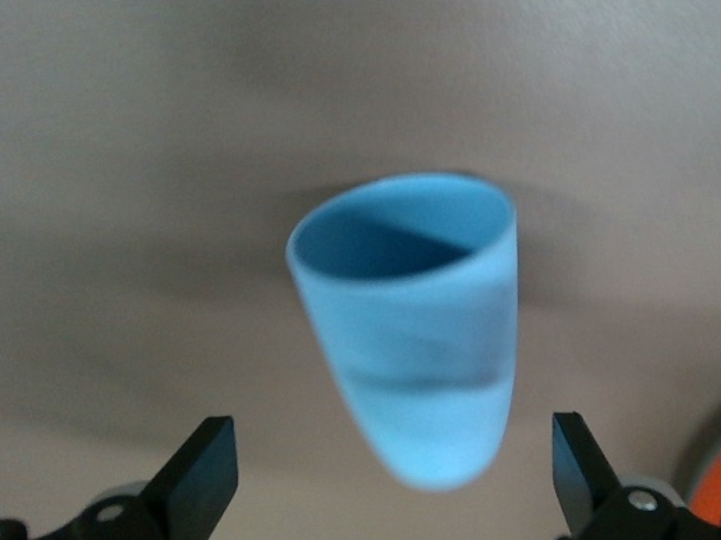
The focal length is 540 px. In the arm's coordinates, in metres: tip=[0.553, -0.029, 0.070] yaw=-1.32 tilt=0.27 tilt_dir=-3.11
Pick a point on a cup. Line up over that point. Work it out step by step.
Cup: pixel (404, 263)
Spot straight below the gripper: (401, 380)
Error right in the picture ~ -0.002 m
Error up in the picture ~ 0.024 m
Picture right, in the arm's axes = (cos(yaw), sin(yaw)) = (cos(-1.32), sin(-1.32)) = (0.248, -0.969)
Picture up, in the arm's axes = (-sin(yaw), cos(yaw)) = (0.969, 0.248)
Move = error right * picture right + error up * picture up = -0.002 * (0.248, -0.969) + 0.024 * (0.969, 0.248) = (0.023, 0.008) m
New position = tip + move = (0.553, -0.029) + (0.023, 0.008) = (0.576, -0.021) m
Distance to move = sqrt(0.023**2 + 0.008**2) = 0.024 m
Lined up to begin with (within 0.02 m)? 0.024 >= 0.02, so no
